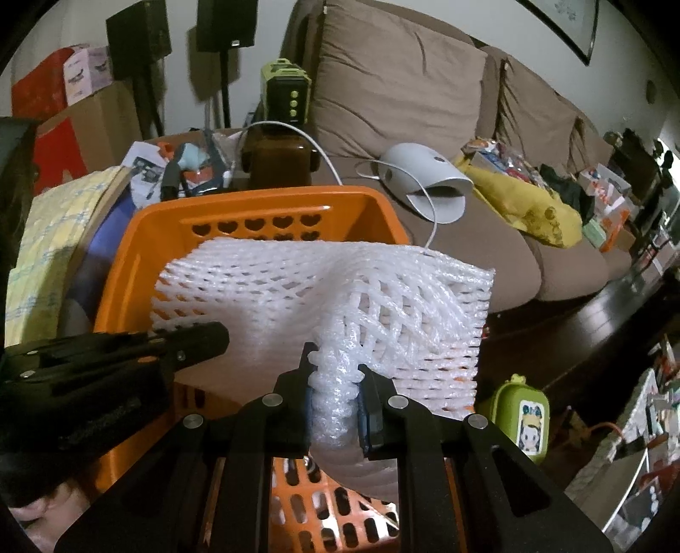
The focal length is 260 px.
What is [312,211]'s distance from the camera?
0.229 meters

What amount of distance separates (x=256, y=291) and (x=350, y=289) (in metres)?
0.064

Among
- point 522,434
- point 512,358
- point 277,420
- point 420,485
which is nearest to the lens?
point 420,485

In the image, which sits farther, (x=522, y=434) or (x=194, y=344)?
(x=522, y=434)

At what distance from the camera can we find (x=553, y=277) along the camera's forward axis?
514 mm

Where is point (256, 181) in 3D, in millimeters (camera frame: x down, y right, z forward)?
(-119, -90, 284)

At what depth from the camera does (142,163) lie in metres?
0.458

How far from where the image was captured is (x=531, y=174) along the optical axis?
555 millimetres

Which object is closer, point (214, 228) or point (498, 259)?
point (214, 228)

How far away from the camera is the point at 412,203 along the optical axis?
475mm

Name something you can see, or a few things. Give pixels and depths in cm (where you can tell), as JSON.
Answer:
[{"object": "yellow cloth", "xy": [531, 204], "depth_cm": 50.7}, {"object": "basket", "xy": [123, 272], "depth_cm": 15.6}, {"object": "brown sofa", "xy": [400, 85], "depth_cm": 52.7}, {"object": "grey dome-shaped appliance", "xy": [421, 179]}, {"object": "dark brown box", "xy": [279, 158], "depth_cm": 26.8}, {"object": "small green case", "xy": [521, 417], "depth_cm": 44.2}]

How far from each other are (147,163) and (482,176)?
2.820 ft

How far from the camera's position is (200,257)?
0.155m

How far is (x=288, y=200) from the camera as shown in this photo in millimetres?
219

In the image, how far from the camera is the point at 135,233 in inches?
6.93

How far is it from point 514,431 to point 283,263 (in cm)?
63.0

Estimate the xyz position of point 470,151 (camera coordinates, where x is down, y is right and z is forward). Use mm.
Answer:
(-380, 400, 617)

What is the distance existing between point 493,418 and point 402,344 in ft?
1.978
